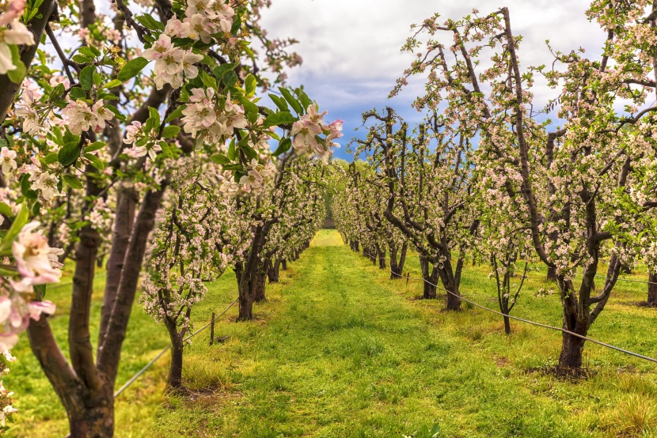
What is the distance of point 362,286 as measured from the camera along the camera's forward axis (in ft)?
63.2

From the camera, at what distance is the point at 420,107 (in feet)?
33.8

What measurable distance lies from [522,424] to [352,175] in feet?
40.0

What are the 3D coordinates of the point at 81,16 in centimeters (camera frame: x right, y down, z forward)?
(-101, -83, 165)

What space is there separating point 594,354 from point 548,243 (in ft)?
9.93

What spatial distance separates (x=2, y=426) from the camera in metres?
2.73

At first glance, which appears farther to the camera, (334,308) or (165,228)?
(334,308)

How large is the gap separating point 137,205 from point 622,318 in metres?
14.5

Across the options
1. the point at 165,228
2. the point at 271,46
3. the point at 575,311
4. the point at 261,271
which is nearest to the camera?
the point at 271,46

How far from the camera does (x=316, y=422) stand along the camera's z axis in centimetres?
633

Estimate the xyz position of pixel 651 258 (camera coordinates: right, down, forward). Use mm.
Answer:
(5370, 664, 6707)

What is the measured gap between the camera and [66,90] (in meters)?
1.96

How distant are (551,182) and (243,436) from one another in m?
7.23

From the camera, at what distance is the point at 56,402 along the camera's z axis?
1.50 m

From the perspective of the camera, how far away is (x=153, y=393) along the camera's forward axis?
1.47m

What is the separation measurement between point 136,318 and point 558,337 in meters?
11.1

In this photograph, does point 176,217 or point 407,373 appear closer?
point 176,217

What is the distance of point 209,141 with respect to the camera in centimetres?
153

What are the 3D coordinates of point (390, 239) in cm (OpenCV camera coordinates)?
(310, 105, 2017)

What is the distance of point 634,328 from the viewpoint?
10.8 m

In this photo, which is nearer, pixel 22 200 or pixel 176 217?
pixel 22 200

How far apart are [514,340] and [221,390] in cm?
694

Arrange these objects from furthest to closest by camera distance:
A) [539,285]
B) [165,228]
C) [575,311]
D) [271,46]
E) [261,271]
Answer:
[539,285]
[261,271]
[575,311]
[165,228]
[271,46]
